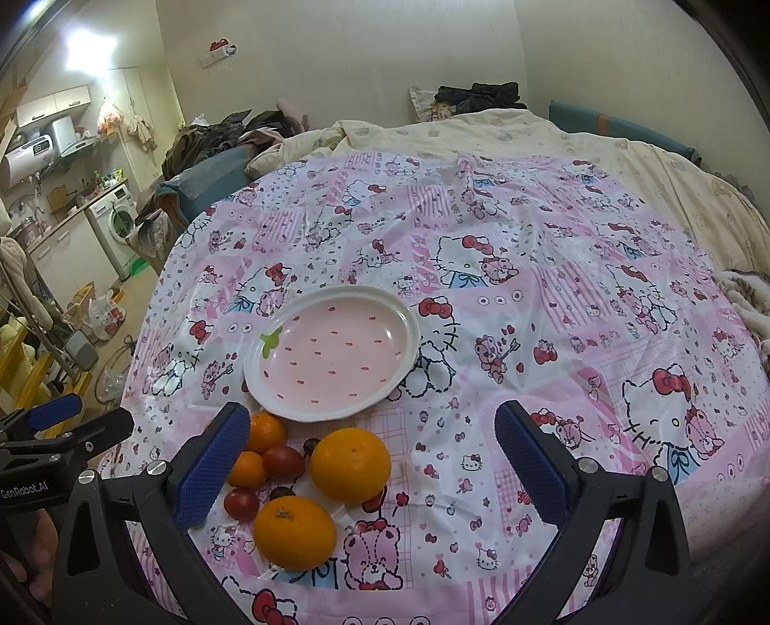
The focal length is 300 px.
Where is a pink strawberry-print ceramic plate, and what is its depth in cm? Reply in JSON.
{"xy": [335, 350], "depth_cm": 34.7}
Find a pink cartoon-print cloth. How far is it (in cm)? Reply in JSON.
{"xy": [552, 293], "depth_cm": 32.1}
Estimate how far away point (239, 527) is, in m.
0.194
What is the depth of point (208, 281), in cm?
46.7
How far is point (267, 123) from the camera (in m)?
1.094
